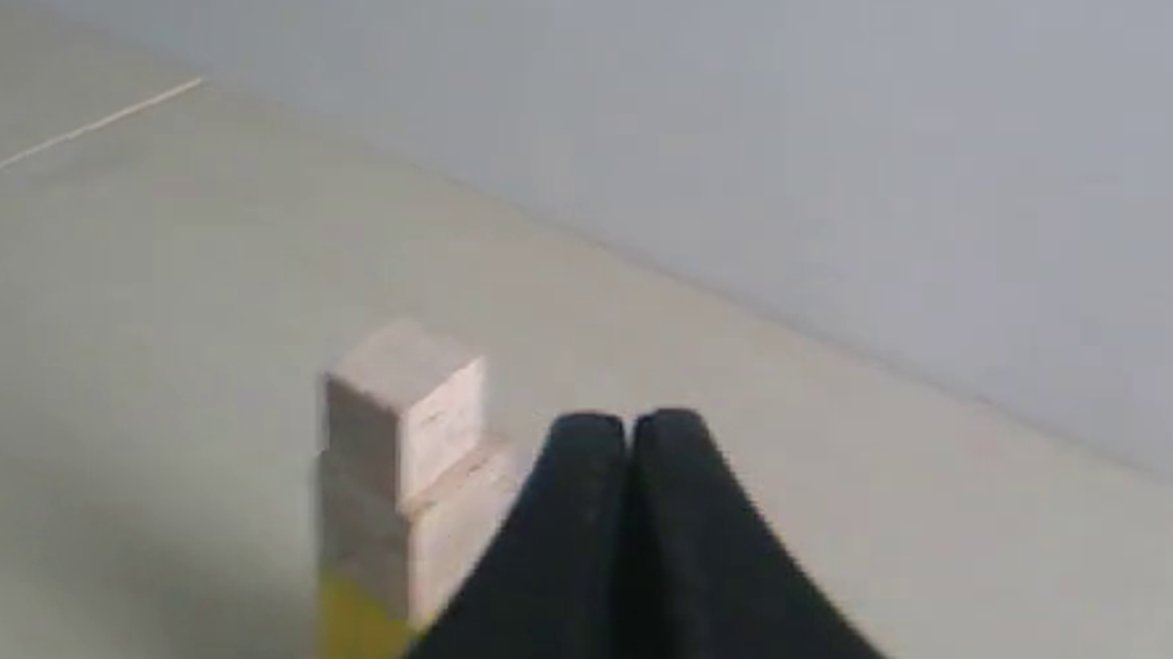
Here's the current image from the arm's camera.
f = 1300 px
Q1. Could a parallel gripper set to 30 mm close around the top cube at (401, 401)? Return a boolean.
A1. False

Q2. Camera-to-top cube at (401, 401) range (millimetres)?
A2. 434 mm

